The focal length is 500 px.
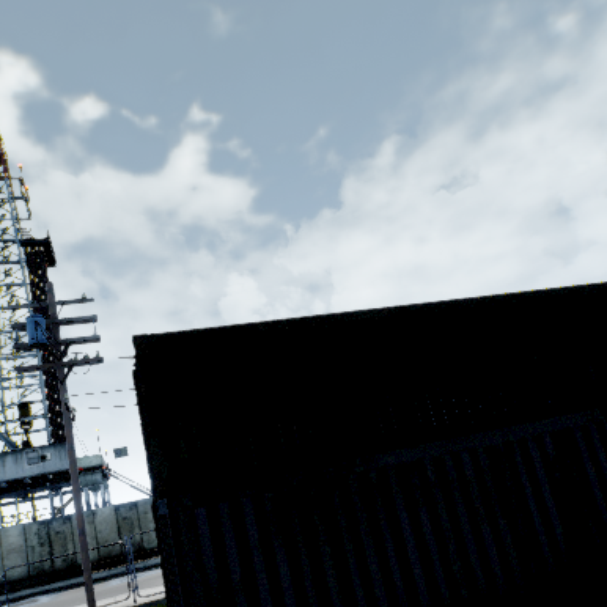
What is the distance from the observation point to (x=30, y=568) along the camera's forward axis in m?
24.3

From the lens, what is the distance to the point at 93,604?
11543 mm

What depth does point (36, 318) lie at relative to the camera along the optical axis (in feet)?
44.2

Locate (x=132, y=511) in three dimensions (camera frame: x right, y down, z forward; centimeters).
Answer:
(-1000, 1232, 2710)

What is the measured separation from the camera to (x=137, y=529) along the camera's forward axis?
88.0 ft

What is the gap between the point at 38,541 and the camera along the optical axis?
24926 millimetres

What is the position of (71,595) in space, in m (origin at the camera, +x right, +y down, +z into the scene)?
(-10.45, 13.21, 20.04)

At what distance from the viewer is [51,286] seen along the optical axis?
14.5m

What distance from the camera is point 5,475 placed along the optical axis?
28637 mm

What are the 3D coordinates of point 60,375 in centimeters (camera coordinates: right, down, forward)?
(-691, 211, 1355)

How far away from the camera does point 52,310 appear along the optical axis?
559 inches

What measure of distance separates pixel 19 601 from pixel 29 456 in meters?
10.3

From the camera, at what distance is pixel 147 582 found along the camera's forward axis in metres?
19.6
